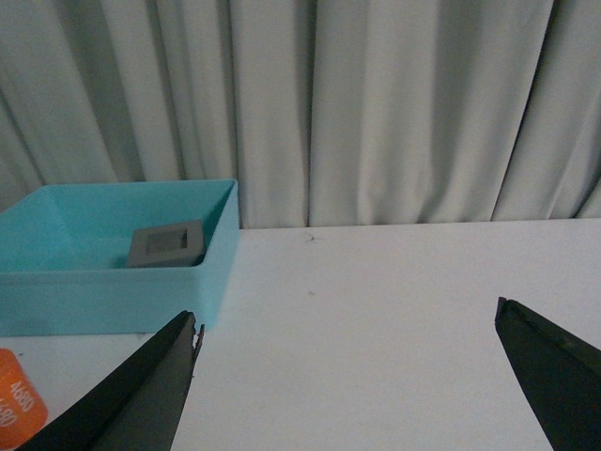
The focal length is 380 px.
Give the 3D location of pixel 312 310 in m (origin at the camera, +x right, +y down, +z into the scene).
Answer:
(0.015, 0.105, 0.487)

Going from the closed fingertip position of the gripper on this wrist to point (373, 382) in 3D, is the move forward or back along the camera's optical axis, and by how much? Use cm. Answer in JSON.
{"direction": "forward", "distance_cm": 29.2}

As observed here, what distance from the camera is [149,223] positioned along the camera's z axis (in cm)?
61.9

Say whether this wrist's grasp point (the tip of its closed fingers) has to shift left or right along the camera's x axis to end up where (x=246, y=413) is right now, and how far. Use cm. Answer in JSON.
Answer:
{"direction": "left", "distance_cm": 6.1}

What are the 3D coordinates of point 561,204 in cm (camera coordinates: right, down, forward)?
(46.1, -4.6, 65.7)

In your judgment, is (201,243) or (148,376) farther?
(201,243)

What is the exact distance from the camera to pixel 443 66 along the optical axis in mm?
525

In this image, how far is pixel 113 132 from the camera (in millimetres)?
575

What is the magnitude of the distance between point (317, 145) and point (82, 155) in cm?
36.5

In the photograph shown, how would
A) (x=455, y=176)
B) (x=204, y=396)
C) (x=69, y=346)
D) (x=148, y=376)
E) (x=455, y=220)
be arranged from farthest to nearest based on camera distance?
(x=455, y=220), (x=455, y=176), (x=69, y=346), (x=204, y=396), (x=148, y=376)

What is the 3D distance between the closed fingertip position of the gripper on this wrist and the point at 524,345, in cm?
4.8

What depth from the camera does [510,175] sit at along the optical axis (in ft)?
2.023

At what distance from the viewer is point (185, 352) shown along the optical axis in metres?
0.092

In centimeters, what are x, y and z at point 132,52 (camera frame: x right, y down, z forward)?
(-22.1, -23.4, 48.8)

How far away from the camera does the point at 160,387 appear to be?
79 mm

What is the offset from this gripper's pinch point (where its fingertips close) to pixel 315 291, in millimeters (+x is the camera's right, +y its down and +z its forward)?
(13, 63, 419)

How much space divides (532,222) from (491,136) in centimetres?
19.8

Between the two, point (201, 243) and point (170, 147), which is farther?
point (170, 147)

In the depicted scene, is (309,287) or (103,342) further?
(309,287)

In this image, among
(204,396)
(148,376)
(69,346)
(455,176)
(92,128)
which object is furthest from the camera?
(455,176)

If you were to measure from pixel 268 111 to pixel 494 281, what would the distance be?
0.404 m

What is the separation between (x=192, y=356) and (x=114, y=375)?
0.087ft

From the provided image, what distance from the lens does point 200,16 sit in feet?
1.511

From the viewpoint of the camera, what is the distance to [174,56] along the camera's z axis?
0.491 meters

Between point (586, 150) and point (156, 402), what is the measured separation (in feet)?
2.398

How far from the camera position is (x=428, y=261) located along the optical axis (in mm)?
569

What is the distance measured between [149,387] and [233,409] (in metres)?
0.332
